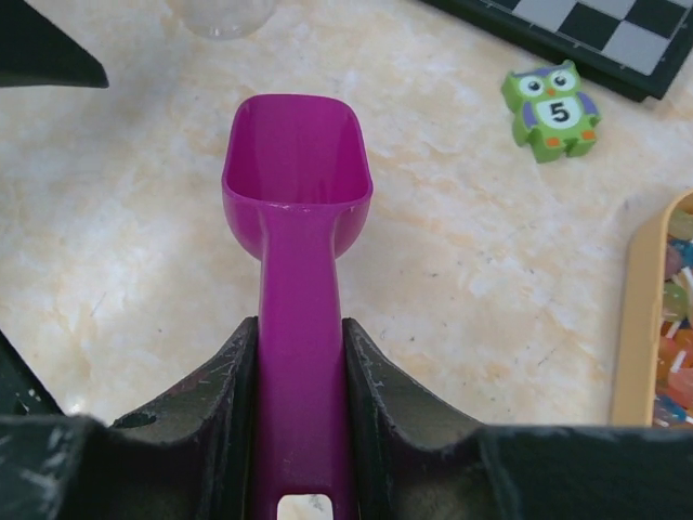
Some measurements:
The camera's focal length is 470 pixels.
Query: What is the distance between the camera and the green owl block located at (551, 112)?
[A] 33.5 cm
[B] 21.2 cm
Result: [A] 33.5 cm
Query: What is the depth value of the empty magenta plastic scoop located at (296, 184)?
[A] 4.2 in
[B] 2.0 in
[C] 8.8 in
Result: [C] 8.8 in
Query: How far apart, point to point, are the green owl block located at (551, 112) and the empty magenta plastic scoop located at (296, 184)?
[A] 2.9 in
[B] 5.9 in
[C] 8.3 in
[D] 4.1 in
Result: [C] 8.3 in
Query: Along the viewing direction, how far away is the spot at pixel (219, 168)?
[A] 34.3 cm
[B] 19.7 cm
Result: [A] 34.3 cm
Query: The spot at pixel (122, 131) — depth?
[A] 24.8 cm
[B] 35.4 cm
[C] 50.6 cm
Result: [B] 35.4 cm
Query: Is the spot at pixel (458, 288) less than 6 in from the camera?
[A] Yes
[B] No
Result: [B] No
